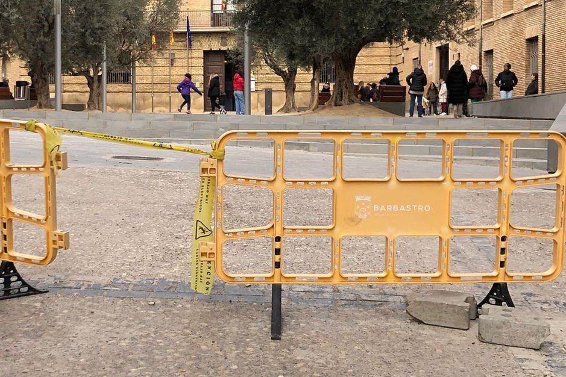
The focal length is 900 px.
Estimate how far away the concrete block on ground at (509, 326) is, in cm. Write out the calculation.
Opposite edges: (478, 322), (549, 332)
Real span ≈ 39.4 cm
Apparent span = √((549 − 478)² + (332 − 322)²) = 72 px
Depth = focal length × real span / apparent span = 900 × 39.4 / 72 = 492.5 cm
